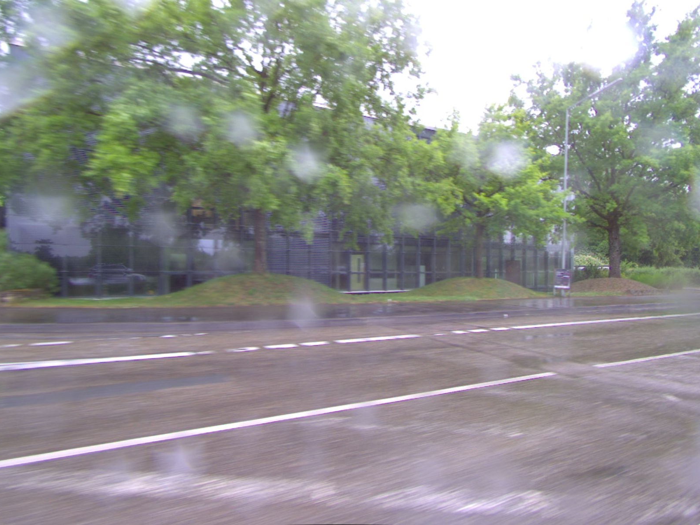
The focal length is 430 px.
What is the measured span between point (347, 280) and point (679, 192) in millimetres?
18233

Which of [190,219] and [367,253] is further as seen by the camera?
[367,253]

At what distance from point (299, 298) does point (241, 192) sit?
12.7 ft

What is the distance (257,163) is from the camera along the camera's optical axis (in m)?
11.1

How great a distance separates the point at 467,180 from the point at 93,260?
18333 mm

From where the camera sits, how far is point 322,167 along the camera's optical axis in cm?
1144

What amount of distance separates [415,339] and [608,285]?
2034 centimetres

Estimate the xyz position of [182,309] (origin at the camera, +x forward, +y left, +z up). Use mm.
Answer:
(11265, 4412, -1208)

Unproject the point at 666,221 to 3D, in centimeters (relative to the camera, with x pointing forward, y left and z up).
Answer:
(2720, -1964, 244)

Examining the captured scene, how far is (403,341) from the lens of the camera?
26.7ft

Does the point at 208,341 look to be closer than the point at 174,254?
Yes

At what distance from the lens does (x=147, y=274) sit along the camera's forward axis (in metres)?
20.4

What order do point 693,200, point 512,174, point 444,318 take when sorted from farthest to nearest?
1. point 693,200
2. point 512,174
3. point 444,318

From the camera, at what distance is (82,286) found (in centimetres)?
1907

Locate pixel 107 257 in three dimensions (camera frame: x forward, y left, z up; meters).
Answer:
(19.42, 11.04, 0.19)

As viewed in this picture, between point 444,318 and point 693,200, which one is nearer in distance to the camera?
point 444,318

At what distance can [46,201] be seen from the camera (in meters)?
18.2

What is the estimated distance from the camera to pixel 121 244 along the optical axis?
64.6ft

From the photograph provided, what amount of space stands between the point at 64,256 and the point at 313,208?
1238 centimetres

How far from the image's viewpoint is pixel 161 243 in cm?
2061

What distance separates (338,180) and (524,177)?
35.9 ft

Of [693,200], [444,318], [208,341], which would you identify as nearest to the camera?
[208,341]

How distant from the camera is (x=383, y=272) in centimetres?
2729
